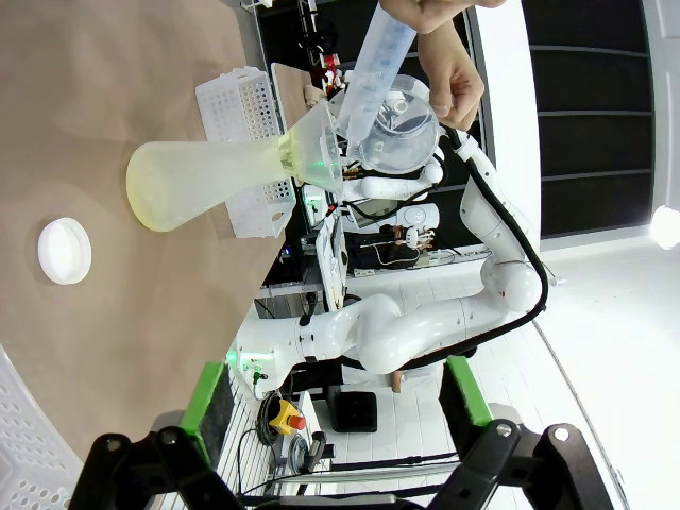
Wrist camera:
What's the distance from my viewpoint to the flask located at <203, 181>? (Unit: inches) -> Around 14.2 in.
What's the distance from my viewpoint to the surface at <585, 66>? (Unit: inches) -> Around 142.3 in.
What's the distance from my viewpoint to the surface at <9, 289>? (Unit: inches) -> Around 7.7 in.
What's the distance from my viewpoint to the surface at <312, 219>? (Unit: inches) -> Around 78.6 in.
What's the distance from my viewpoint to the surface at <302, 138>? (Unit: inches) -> Around 13.3 in.
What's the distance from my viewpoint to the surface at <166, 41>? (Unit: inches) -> Around 17.5 in.
